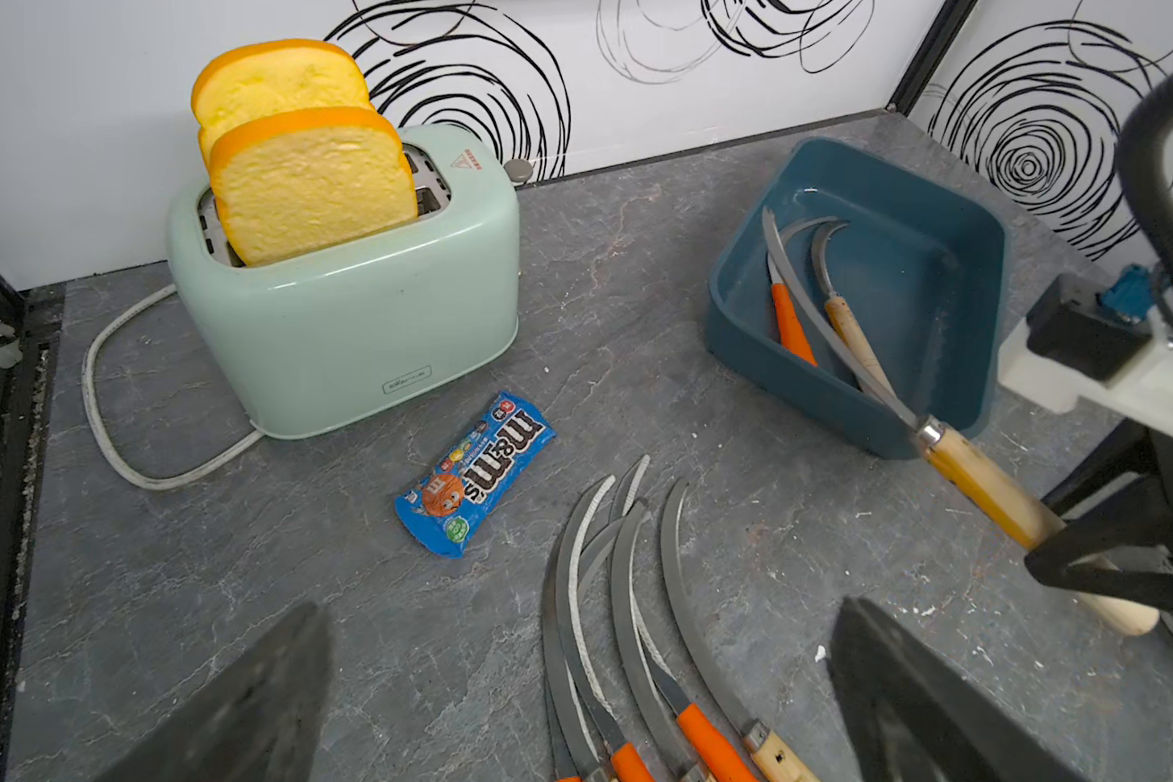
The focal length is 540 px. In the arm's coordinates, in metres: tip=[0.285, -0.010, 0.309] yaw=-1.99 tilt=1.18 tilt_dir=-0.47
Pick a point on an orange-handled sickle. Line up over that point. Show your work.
Orange-handled sickle: pixel (717, 754)
Spot straight below the gripper: (525, 755)
Gap right in the picture: about 0.116 m
Gap up in the picture: about 0.000 m
Picture right, in the arm's axes = (cos(yaw), sin(yaw)) = (cos(-1.99), sin(-1.99)) = (-0.407, -0.913)
Picture up, in the arm's axes = (-sin(yaw), cos(yaw)) = (0.913, -0.407)
Move = gap right * picture right + gap up * picture up = 0.116 * (-0.407, -0.913) + 0.000 * (0.913, -0.407) = (-0.047, -0.106) m
New position = tip + move = (0.285, -0.010) + (-0.047, -0.106) = (0.238, -0.116) m
Length of the move = sqrt((-0.047)^2 + (-0.106)^2) = 0.116 m
Lined up already (within 0.02 m)? 0.116 >= 0.02, so no
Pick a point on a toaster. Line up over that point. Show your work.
Toaster: pixel (341, 330)
Spot straight below the gripper: (525, 755)
Gap right in the picture: about -0.136 m
Gap up in the picture: about 0.200 m
Picture right, in the arm's axes = (cos(yaw), sin(yaw)) = (cos(-1.99), sin(-1.99)) = (-0.407, -0.913)
Picture up, in the arm's axes = (-sin(yaw), cos(yaw)) = (0.913, -0.407)
Move = gap right * picture right + gap up * picture up = -0.136 * (-0.407, -0.913) + 0.200 * (0.913, -0.407) = (0.238, 0.043) m
New position = tip + move = (0.285, -0.010) + (0.238, 0.043) = (0.523, 0.033) m
Length of the move = sqrt(0.238^2 + 0.043^2) = 0.242 m
Lined up already (within 0.02 m)? 0.242 >= 0.02, so no
